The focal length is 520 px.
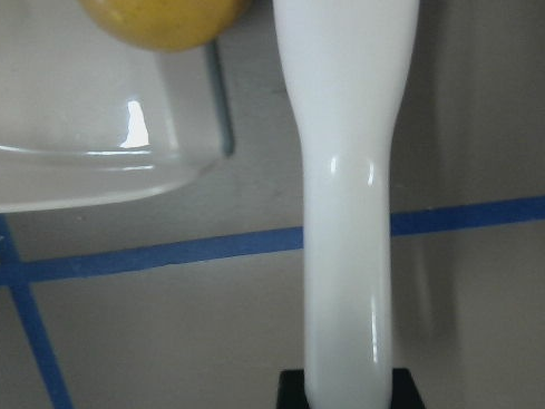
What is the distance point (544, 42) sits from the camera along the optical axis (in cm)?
17.8

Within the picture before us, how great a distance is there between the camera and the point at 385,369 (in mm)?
131

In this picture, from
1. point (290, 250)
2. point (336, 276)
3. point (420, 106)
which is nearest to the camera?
point (336, 276)

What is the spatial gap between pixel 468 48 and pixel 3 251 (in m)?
0.208

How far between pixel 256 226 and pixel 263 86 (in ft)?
0.186

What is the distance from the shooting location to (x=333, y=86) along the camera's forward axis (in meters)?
0.131

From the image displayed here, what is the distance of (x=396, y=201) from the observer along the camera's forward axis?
0.202 m

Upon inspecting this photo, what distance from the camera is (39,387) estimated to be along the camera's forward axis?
0.254 metres

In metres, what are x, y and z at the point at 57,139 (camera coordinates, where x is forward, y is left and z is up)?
(0.212, 0.085, 0.026)

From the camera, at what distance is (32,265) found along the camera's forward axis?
0.233m

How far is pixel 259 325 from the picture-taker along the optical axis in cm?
22.8

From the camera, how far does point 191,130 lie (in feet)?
0.669

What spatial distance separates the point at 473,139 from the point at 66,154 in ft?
0.525

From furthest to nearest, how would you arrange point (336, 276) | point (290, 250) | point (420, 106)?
point (290, 250), point (420, 106), point (336, 276)

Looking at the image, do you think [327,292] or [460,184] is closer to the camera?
[327,292]

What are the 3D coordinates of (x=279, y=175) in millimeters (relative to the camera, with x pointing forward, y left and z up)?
(205, -3, 12)

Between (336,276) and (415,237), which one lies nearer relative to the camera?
(336,276)

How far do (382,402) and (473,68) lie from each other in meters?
0.122

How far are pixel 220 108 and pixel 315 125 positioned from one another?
73 mm

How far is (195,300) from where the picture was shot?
228 mm

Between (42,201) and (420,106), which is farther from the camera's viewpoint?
(42,201)

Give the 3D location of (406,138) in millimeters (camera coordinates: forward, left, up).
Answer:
(194, -51, 25)

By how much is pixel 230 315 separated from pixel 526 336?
129 mm
